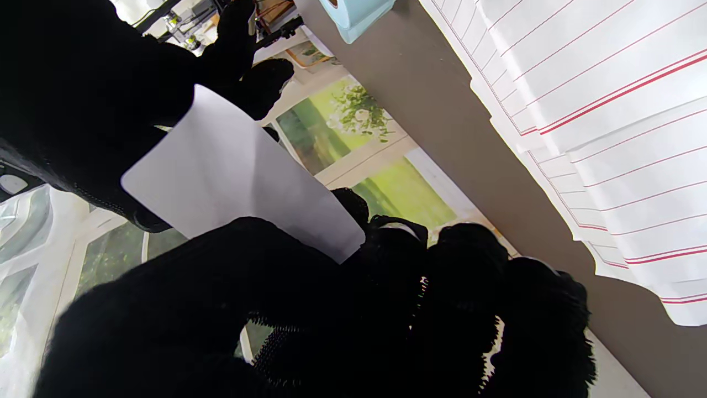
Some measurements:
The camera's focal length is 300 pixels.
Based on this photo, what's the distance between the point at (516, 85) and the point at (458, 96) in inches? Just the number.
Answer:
6.7
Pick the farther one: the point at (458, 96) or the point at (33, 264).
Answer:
point at (33, 264)
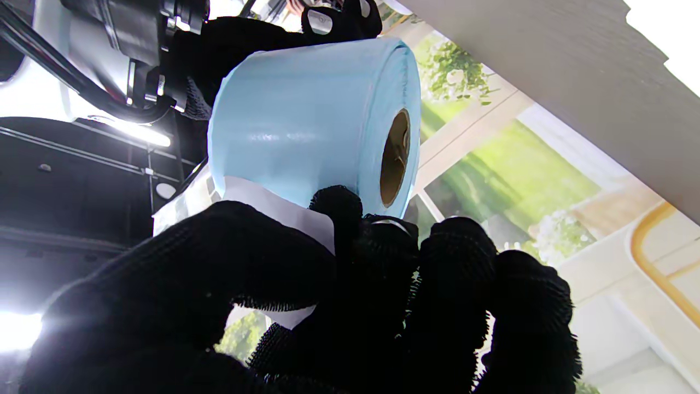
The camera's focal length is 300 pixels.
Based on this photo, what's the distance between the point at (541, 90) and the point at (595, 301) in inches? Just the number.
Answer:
11.0
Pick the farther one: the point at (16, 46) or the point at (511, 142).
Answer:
point at (511, 142)
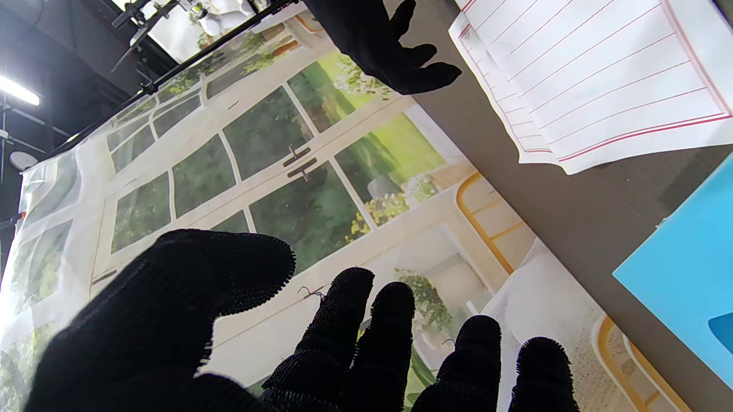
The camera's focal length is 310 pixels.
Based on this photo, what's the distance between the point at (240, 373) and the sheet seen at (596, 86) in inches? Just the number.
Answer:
22.2
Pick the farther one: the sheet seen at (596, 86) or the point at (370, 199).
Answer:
point at (370, 199)
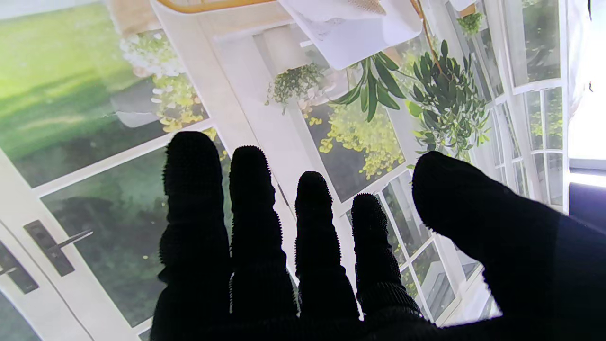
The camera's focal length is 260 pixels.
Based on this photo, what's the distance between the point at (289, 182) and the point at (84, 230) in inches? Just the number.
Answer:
10.9
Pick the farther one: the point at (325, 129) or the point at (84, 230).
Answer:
point at (325, 129)
